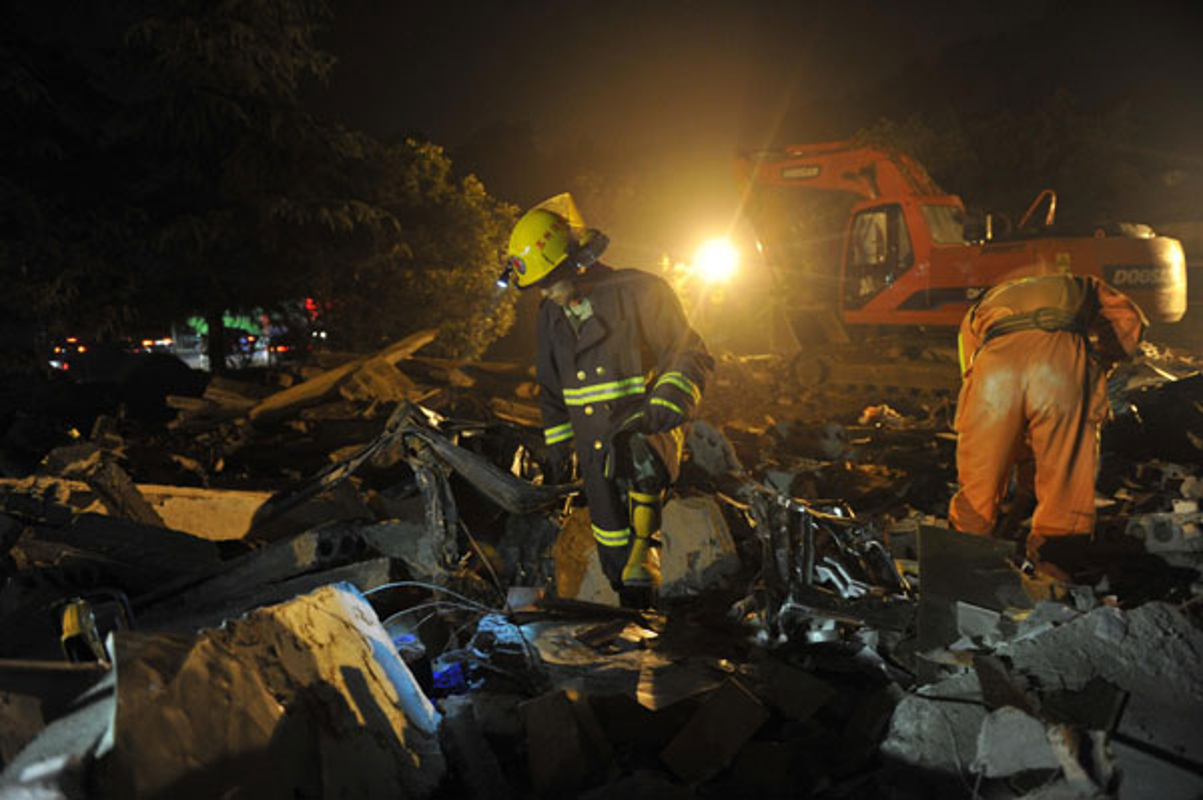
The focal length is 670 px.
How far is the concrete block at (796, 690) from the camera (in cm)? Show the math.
Endpoints: (760, 664), (829, 702)
Actual span ≈ 27.4 cm
Span in the image = √((829 - 760)² + (702 - 664)²) = 79 px
Distance from the camera = focal length × actual span / span in the image = 670 × 27.4 / 79 = 232.4 cm
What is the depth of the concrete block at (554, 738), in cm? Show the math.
Endpoints: (545, 693), (562, 797)
Actual span ≈ 32.1 cm
Span in the image = √((562 - 545)² + (797 - 693)²) = 105 px
Distance from the camera = focal length × actual span / span in the image = 670 × 32.1 / 105 = 204.8 cm
